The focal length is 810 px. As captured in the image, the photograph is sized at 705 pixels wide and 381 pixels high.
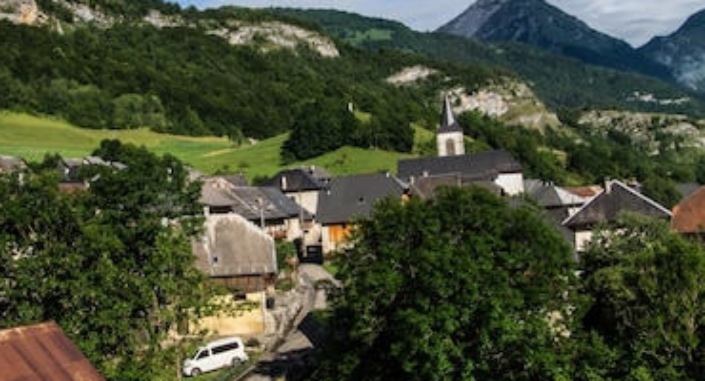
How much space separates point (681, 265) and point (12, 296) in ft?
78.4

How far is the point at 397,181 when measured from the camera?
7695cm

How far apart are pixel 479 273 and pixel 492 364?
3.12 meters

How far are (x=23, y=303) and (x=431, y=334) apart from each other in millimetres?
14935

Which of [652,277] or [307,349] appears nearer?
[652,277]

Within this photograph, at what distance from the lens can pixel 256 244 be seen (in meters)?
46.5

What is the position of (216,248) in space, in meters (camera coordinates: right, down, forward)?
(-7.75, 3.31, 45.44)

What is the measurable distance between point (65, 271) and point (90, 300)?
1.42 m

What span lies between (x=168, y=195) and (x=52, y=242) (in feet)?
16.3

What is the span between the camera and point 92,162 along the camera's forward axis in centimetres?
7762

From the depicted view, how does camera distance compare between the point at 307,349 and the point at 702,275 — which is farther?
the point at 307,349

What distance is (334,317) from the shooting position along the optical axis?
30398 millimetres

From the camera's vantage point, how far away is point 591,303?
102ft

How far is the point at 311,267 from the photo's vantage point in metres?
67.3

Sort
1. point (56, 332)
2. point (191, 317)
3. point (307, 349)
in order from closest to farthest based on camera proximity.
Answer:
1. point (56, 332)
2. point (191, 317)
3. point (307, 349)

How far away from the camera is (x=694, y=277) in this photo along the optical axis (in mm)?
28633

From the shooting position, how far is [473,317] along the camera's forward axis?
27.9 meters

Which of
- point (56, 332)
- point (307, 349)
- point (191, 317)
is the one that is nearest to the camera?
point (56, 332)

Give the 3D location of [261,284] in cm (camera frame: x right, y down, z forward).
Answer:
(-501, 521, 4433)

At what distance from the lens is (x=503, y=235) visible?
98.5 feet

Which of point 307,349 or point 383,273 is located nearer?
point 383,273

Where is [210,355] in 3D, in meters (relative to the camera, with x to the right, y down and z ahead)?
(-6.45, 7.49, 36.23)

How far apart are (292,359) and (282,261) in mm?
21920
